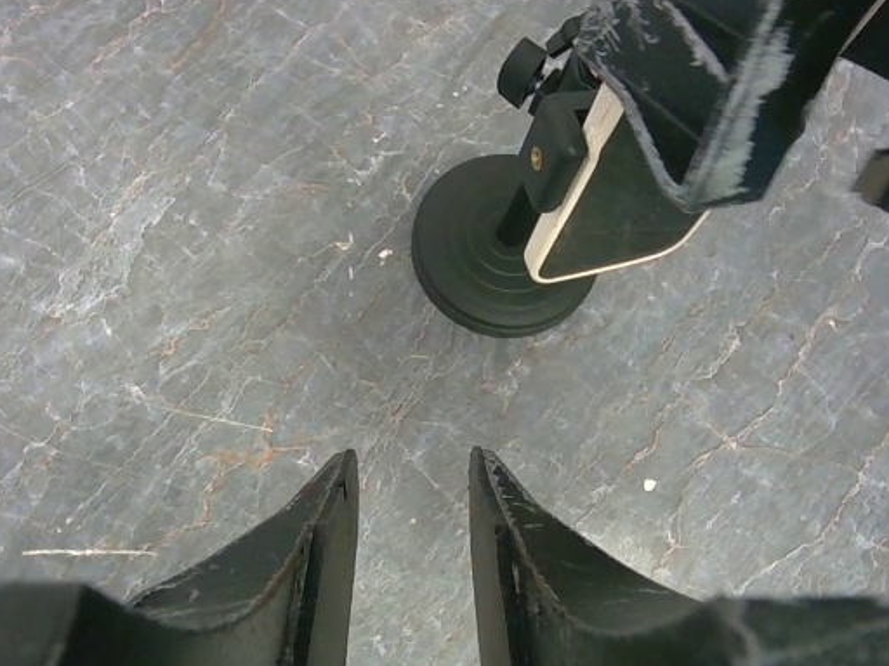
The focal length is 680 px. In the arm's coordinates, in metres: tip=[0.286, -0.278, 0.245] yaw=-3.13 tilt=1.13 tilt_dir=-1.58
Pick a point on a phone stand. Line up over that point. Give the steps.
Phone stand: at (485, 274)
Where the gripper would land: (395, 519)
Error right in the picture ~ 0.049 m
Error up in the picture ~ 0.134 m
Picture right, in the arm's axes = (cos(yaw), sin(yaw)) = (cos(-3.13), sin(-3.13)) = (-1.000, -0.012)
Picture up, in the arm's axes = (-sin(yaw), cos(yaw)) = (0.012, -1.000)
Move = error right * picture right + error up * picture up = 0.049 * (-1.000, -0.012) + 0.134 * (0.012, -1.000) = (-0.047, -0.135) m
Target = tip + move = (0.286, -0.278) + (-0.047, -0.135) = (0.239, -0.413) m
Distance to move = sqrt((-0.047)**2 + (-0.135)**2) = 0.143 m
Lined up already (within 0.02 m)? 0.143 >= 0.02, so no
